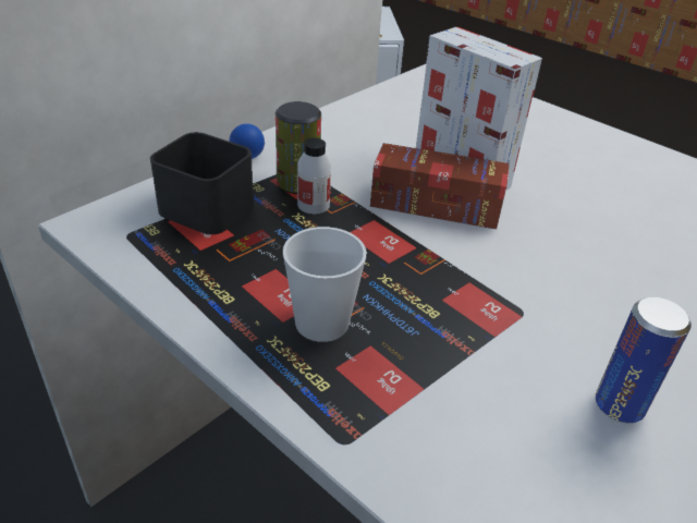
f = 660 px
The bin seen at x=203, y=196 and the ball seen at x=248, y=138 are 19.6 centimeters apart.
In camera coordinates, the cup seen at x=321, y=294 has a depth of 69.5 centimeters.
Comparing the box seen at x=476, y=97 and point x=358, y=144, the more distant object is point x=358, y=144.
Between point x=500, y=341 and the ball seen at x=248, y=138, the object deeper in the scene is the ball seen at x=248, y=138.
